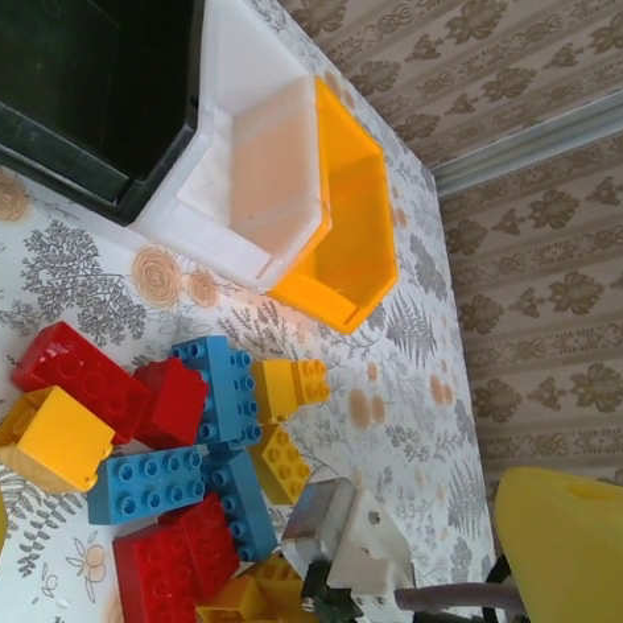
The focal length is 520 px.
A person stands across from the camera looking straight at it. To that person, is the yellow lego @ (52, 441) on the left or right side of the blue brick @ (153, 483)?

right

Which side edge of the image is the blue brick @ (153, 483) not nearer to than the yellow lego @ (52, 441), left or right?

left

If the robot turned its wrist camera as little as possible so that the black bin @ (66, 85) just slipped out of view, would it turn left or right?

right

